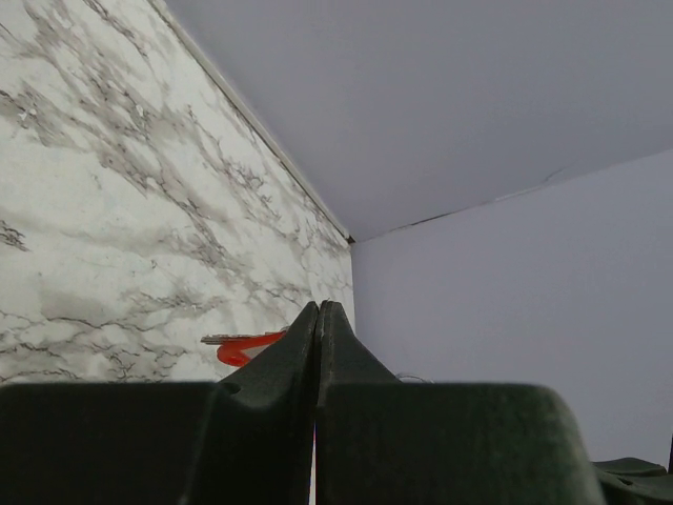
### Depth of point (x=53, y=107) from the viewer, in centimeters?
30.4 centimeters.

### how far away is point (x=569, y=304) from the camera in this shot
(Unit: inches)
26.5 inches.

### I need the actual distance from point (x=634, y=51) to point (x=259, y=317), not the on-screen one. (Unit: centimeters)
61.5 centimeters.

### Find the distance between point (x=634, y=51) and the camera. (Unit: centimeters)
55.9 centimeters.

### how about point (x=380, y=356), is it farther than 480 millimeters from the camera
Yes.

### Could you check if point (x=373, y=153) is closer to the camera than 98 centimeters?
Yes.

